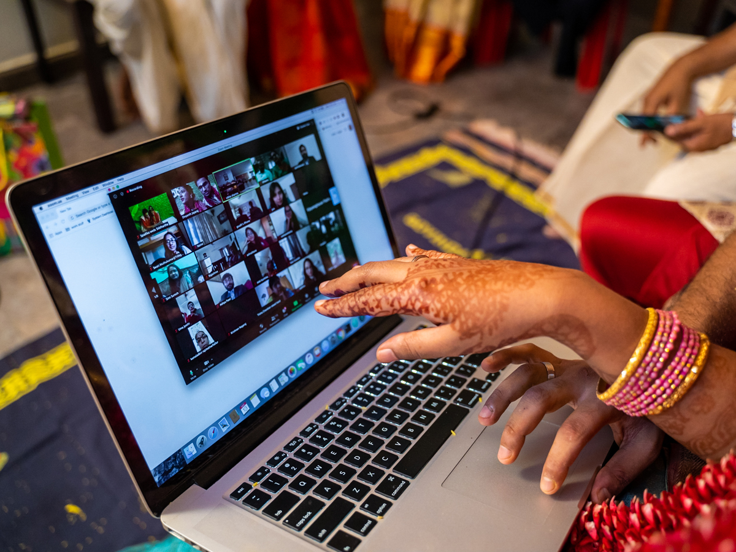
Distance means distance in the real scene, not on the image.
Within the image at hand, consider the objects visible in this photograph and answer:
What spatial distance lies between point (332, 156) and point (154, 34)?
1.55 metres

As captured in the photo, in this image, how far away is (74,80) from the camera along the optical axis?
2.52 metres

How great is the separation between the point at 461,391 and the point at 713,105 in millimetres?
1003

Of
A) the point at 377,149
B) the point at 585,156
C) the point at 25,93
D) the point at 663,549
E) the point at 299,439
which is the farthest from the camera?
the point at 25,93

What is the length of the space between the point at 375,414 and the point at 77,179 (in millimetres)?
362

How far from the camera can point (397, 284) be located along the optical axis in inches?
16.7

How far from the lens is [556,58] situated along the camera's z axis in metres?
2.65

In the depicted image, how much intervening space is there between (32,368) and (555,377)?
104 cm

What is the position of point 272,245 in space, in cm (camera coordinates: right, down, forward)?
(-10, -3, 58)

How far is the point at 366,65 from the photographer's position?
95.8 inches

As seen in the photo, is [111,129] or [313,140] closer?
[313,140]

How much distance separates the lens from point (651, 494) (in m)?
0.53

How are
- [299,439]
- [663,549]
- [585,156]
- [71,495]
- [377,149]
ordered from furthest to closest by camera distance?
1. [377,149]
2. [585,156]
3. [71,495]
4. [299,439]
5. [663,549]

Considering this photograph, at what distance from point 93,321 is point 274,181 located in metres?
0.23

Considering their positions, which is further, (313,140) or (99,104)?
(99,104)

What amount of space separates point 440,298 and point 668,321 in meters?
0.18

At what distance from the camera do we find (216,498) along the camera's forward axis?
1.65 feet

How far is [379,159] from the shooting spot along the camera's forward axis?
192cm

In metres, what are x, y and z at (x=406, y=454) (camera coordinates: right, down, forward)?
(0.04, 0.18, 0.54)

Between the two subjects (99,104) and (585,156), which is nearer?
(585,156)

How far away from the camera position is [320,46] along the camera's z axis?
7.22 ft

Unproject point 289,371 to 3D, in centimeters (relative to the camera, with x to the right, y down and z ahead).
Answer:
(-9, 10, 60)

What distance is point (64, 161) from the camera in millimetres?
1842
